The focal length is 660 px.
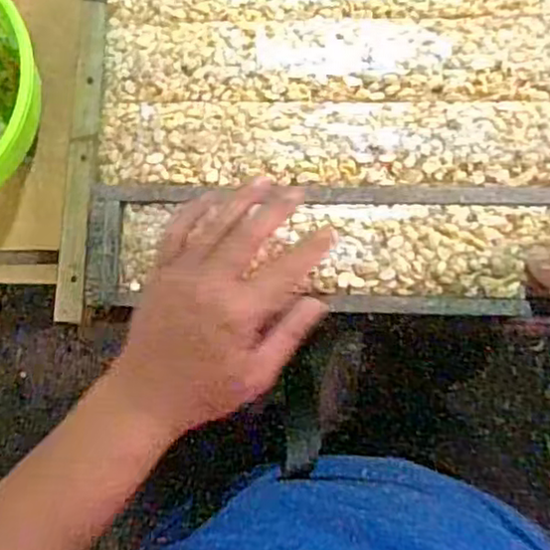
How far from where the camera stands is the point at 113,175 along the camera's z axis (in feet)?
1.59

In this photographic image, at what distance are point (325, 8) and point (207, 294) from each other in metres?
0.24

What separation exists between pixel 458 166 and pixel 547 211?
0.215 ft

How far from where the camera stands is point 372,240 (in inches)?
18.67

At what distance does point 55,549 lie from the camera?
387mm

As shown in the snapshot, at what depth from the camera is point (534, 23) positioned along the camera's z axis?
47.7 centimetres

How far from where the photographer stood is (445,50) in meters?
0.48

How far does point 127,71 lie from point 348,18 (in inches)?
6.89

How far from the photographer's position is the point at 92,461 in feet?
1.33

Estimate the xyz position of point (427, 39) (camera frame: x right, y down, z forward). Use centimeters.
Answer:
(11.3, -17.6, 47.8)

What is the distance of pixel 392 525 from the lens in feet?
1.50

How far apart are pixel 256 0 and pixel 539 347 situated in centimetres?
31.6

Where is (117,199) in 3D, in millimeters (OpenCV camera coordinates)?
(-117, -57, 482)

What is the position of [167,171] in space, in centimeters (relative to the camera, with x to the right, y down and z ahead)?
(-8.1, -7.8, 48.2)

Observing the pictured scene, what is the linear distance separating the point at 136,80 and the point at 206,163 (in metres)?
0.09

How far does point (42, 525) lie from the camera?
390 mm

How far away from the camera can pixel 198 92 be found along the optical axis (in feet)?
1.58

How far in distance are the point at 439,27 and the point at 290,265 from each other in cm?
21.5
